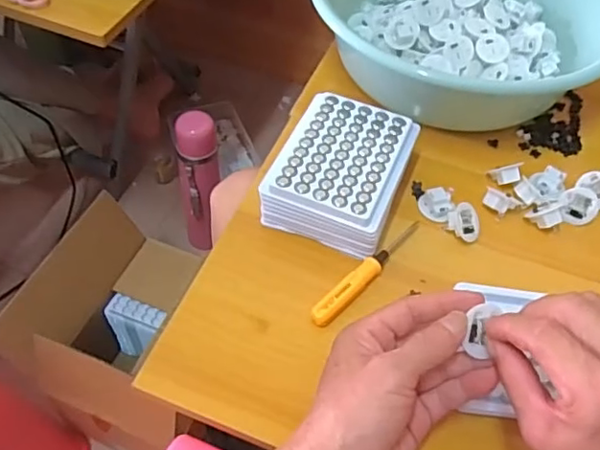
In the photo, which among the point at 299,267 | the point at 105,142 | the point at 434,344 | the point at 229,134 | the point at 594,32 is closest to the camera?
the point at 434,344

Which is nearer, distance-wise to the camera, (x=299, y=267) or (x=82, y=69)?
(x=299, y=267)

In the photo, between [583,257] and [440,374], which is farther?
[583,257]

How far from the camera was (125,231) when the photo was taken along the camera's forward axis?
83.8 cm

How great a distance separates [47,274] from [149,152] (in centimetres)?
41.7

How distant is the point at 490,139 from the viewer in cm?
55.8

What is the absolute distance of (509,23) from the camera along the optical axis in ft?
1.958

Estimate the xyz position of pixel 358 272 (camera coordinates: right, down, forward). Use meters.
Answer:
(0.045, 0.037, 0.452)

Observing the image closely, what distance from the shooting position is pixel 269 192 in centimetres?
45.3

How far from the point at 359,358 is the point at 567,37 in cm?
44.8

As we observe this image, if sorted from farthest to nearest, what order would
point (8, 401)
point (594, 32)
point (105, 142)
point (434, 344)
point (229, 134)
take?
1. point (229, 134)
2. point (105, 142)
3. point (8, 401)
4. point (594, 32)
5. point (434, 344)

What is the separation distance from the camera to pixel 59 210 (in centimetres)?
106.7

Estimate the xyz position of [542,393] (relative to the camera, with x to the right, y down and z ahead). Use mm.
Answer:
(130, 90, 313)

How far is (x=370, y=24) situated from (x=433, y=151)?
0.160 meters

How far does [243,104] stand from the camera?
1.212 metres

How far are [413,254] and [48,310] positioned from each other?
0.491 metres

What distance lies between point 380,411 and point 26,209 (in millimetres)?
1046

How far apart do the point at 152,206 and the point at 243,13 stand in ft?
1.352

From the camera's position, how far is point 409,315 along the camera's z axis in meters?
0.365

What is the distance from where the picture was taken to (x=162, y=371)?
1.328 feet

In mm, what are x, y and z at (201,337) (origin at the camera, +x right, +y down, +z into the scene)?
(-71, 82, 424)

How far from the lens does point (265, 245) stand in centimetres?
47.4

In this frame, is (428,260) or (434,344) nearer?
(434,344)
